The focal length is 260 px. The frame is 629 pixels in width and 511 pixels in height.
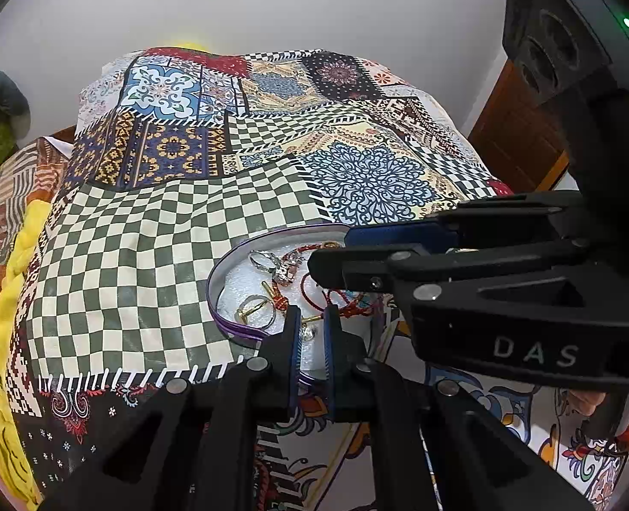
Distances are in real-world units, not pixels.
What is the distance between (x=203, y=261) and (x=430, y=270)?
15.3 centimetres

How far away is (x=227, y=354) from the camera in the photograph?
148mm

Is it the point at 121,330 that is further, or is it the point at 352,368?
the point at 121,330

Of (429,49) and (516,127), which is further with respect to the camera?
(516,127)

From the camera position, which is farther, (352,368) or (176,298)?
(176,298)

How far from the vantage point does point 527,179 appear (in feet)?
4.183

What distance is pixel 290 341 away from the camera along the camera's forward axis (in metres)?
0.094

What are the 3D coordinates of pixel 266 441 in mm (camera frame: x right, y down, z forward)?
(-26, 103, 118)

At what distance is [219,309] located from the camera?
134mm

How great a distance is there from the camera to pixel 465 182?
288 mm

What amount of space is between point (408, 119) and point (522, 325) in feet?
1.833

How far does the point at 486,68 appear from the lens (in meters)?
1.281

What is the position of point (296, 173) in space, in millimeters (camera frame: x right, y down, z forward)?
(-17, -76, 237)

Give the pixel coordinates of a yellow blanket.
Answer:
(10, 271)

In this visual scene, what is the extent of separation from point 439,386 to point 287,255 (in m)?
0.120

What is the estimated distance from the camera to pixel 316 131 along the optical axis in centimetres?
29.6

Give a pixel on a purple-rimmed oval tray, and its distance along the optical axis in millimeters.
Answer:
(214, 280), 141 millimeters

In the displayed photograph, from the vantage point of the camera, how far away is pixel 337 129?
0.987 feet

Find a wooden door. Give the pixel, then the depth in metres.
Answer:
[516, 130], 1.279 metres

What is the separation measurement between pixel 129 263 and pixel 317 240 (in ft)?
0.441
